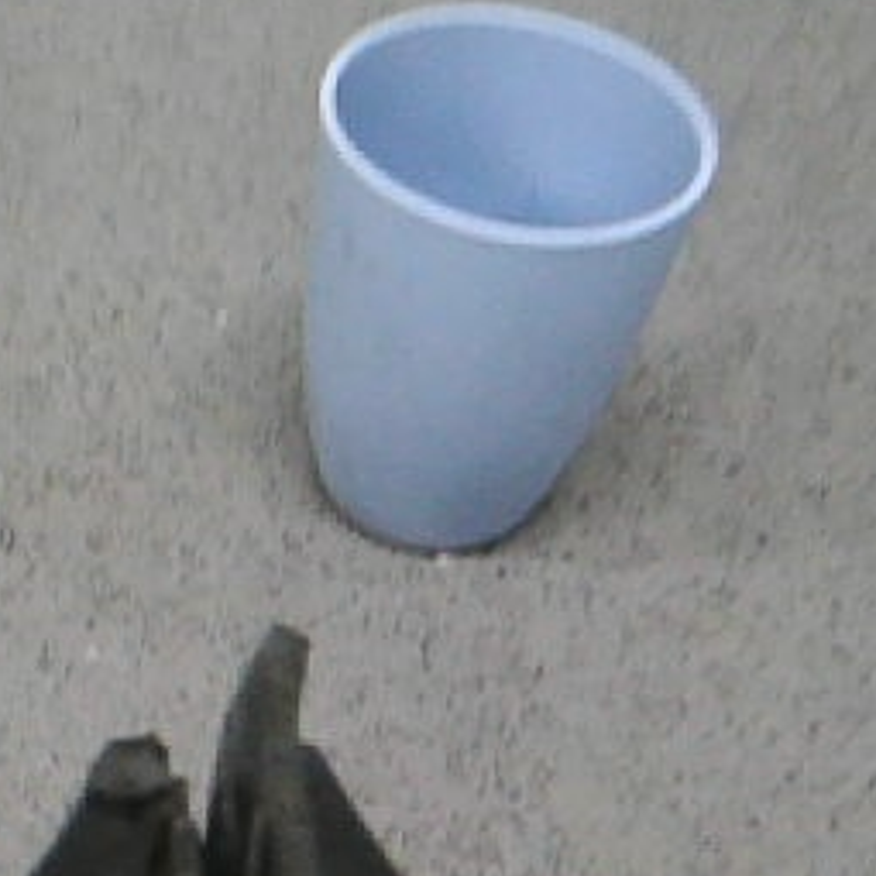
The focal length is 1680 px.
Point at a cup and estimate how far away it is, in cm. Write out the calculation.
Position in the image: (513, 163)
Endpoints: (489, 539), (526, 8)
Size in the image = √((526 - 489)² + (539 - 8)²) = 532 px
Physical size ≈ 11.7 cm
Depth = focal length · physical size / size in the image = 1680 · 11.7 / 532 = 36.9 cm
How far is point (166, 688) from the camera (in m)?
0.358
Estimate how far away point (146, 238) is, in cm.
46.3
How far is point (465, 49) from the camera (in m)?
0.363
